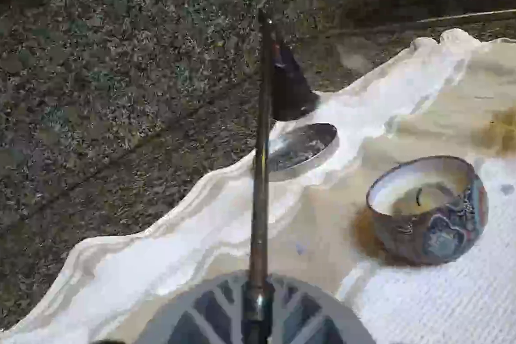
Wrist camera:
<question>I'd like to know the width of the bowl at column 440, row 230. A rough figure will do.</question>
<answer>About 2 inches, judging by the image.</answer>
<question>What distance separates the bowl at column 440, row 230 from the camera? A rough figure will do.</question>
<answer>8 inches, roughly.</answer>
